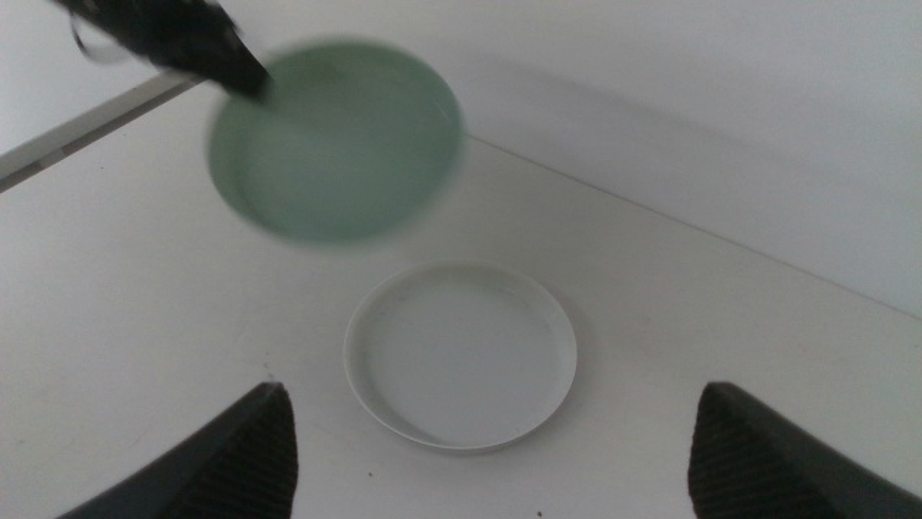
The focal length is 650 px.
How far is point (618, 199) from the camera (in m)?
0.674
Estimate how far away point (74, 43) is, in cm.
85.2
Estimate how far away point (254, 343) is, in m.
0.546
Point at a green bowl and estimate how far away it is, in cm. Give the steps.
Pixel: (334, 156)
Opposite edges: (211, 142), (461, 142)
Apparent size = 461 - 211 = 250 px
Actual size ≈ 18.4 cm
Distance = focal length × actual size / apparent size = 650 × 18.4 / 250 = 47.8 cm
